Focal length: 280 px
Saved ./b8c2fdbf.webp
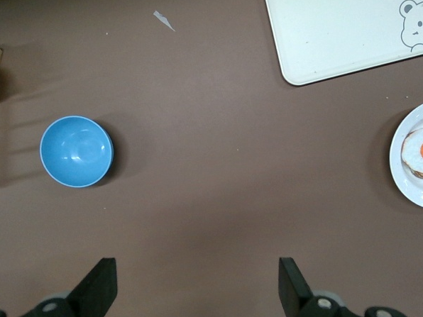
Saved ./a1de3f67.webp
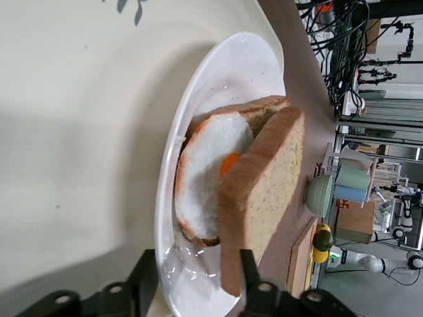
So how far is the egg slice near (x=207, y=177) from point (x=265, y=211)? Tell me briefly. Around 4.7 centimeters, point to point.
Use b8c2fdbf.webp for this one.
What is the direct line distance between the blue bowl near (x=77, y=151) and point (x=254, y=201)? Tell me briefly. ~37.4 centimeters
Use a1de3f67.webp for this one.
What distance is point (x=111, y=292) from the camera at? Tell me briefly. Around 11.3 centimeters.
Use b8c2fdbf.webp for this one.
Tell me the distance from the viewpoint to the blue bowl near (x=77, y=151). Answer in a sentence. That's 55.5 centimeters.
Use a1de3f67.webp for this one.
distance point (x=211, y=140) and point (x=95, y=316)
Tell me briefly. Estimated: 10.8 centimeters.
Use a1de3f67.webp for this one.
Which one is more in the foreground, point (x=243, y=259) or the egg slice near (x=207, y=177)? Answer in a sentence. That's point (x=243, y=259).
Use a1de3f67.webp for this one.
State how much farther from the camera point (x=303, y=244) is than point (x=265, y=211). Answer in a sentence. Point (x=303, y=244) is farther by 58.8 centimeters.
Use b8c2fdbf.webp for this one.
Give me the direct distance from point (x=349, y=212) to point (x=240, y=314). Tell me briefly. Around 32.0 centimeters, point to point.
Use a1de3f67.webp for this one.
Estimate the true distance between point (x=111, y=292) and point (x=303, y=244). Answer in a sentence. The distance is about 75.0 centimeters.
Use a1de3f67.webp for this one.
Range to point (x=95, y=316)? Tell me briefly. Somewhere near 10.5 centimeters.
